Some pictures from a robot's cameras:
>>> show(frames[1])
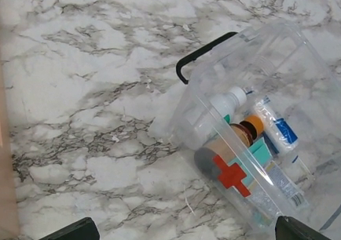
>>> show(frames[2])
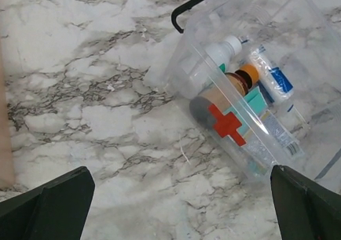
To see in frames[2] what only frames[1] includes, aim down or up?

Up.

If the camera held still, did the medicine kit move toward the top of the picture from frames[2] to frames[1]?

No.

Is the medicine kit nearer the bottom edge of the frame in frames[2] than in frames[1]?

No.

